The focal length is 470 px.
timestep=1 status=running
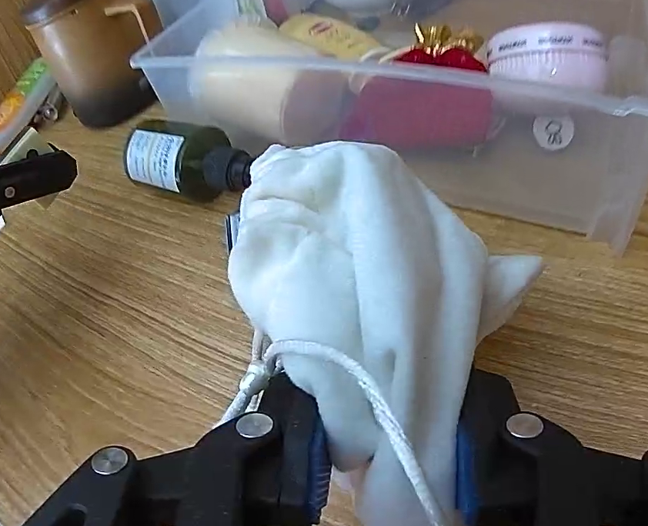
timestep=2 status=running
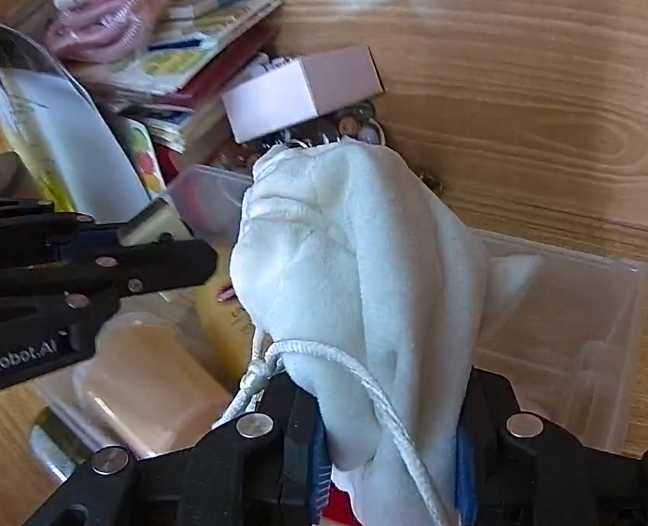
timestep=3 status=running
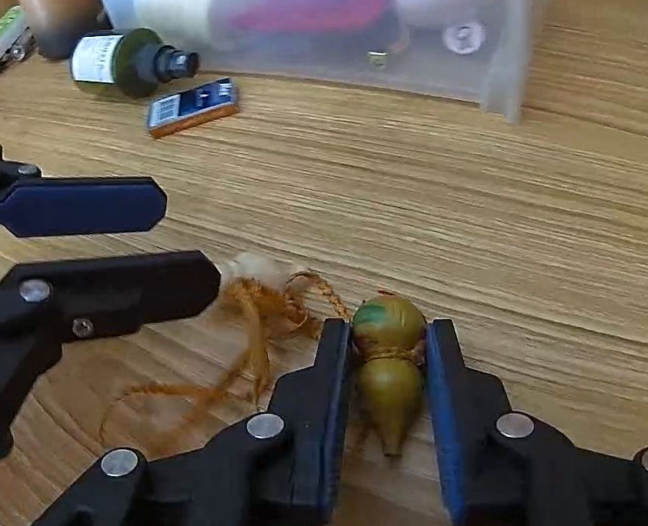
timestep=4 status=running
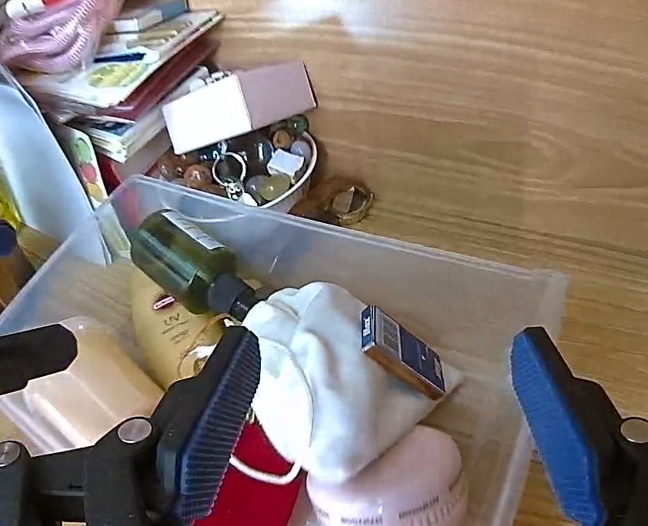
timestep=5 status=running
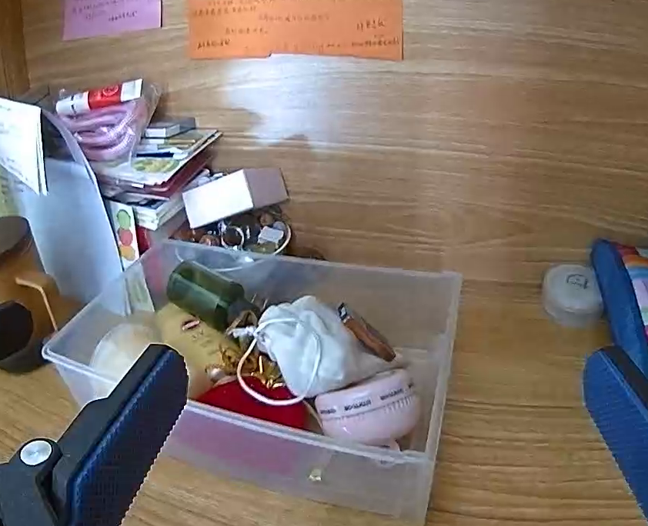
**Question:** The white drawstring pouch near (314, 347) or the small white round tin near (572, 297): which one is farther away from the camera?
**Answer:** The small white round tin

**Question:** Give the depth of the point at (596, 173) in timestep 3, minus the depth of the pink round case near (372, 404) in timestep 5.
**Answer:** -103 millimetres

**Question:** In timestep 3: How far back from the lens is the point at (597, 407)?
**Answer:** 110 millimetres

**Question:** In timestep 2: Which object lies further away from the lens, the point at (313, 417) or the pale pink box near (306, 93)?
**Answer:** The pale pink box near (306, 93)

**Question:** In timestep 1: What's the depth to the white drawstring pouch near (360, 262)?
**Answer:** 94 millimetres

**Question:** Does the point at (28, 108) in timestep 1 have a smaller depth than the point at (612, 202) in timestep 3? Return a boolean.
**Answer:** False

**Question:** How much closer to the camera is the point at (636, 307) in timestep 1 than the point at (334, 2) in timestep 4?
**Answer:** 98 millimetres

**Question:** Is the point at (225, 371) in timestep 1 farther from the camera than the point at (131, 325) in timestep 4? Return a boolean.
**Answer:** False

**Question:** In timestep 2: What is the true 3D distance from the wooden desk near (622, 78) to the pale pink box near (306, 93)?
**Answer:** 176 millimetres

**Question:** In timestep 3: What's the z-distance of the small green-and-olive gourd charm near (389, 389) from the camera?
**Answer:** 111 millimetres

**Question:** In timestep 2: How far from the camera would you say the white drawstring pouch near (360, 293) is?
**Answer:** 92 millimetres

